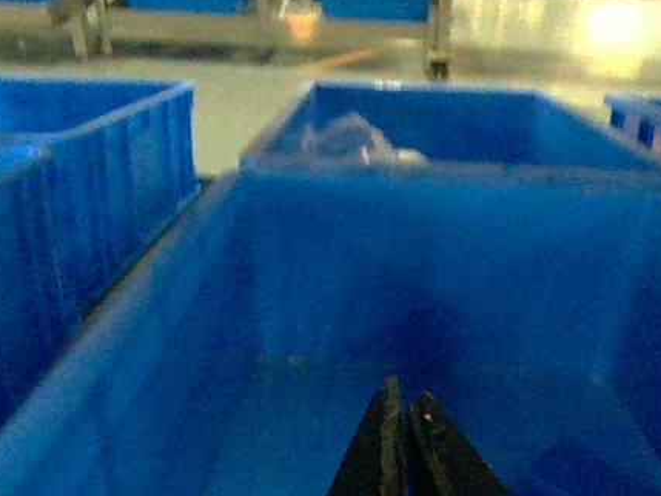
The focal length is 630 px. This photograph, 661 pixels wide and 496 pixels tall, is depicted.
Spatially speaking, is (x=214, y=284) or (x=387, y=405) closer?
(x=387, y=405)

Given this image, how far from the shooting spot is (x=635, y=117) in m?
0.770

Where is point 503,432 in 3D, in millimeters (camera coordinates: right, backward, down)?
(118, -420, 127)

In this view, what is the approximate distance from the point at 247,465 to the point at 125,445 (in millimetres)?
168

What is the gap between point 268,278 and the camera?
0.480 meters

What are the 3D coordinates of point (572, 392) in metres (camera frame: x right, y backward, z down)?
(0.181, -0.456, 0.108)

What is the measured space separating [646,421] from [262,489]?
0.839 ft

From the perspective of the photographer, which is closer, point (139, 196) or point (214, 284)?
point (214, 284)

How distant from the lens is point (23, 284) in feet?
1.510

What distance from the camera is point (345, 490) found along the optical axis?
0.073 metres

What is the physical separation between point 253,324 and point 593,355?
0.263 meters

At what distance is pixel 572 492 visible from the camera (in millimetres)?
310

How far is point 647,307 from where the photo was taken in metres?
0.418

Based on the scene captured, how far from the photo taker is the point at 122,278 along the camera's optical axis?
0.675 m

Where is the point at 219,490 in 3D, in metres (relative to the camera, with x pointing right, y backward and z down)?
(-0.067, -0.369, 0.146)

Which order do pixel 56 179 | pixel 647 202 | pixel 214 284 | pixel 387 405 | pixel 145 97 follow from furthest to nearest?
pixel 145 97
pixel 56 179
pixel 647 202
pixel 214 284
pixel 387 405

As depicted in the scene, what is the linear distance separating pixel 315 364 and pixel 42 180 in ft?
0.825

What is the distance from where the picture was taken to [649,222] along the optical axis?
0.428 meters

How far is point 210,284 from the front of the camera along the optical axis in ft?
1.179

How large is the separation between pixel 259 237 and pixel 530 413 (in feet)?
0.770

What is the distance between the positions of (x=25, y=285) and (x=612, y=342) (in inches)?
17.23

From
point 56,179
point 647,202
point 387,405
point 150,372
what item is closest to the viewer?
point 387,405

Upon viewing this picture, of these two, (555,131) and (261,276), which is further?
(555,131)
